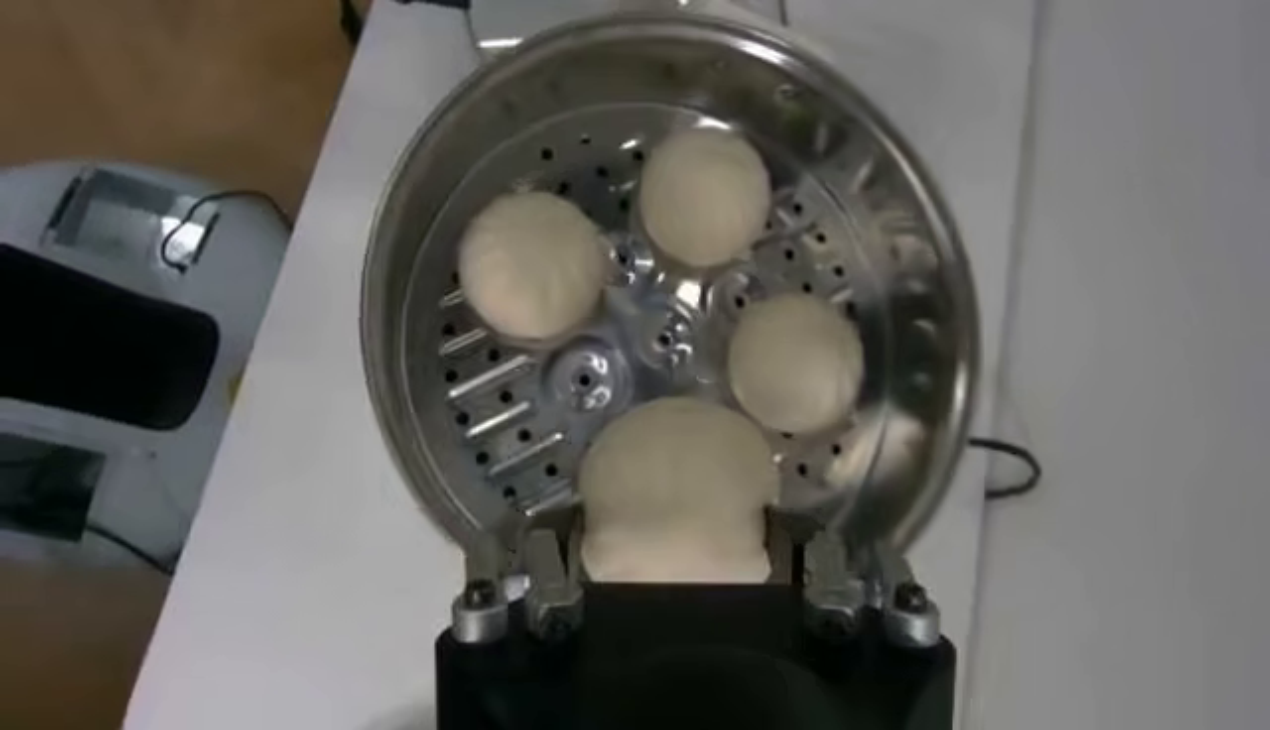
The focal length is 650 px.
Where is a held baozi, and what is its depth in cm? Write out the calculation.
Location: (675, 486)
Endpoints: (580, 489), (776, 489)
Size in pixels = 776 - 580 = 196 px
Physical size ≈ 7.2 cm
Distance = focal length · physical size / size in pixels = 650 · 7.2 / 196 = 23.9 cm
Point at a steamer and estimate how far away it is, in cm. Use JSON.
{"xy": [399, 298], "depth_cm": 31.1}
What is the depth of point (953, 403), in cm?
31.2
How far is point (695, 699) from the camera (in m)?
0.123
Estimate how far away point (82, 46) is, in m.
1.194
